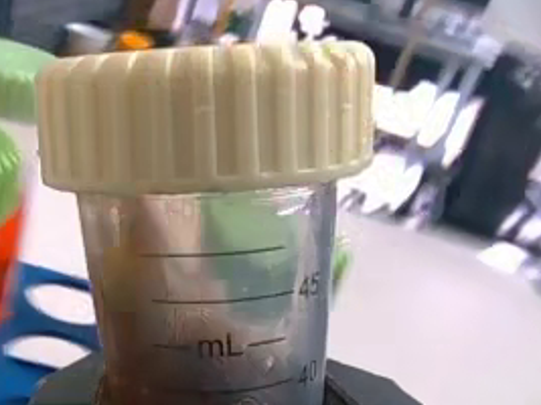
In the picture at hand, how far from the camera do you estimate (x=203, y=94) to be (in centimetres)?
7.0

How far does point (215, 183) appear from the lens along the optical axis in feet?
0.23

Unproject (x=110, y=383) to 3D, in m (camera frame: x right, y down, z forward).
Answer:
(-0.016, 0.019, 0.081)

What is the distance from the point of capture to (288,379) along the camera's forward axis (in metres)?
0.08

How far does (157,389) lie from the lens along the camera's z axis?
77mm

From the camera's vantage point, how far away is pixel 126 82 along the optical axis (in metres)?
0.07

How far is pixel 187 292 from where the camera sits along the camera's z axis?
0.07 meters

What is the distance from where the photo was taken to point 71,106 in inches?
2.91

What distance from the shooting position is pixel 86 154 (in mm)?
73

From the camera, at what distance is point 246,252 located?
74 mm

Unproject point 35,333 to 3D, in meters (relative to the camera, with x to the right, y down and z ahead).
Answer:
(-0.068, 0.038, 0.227)
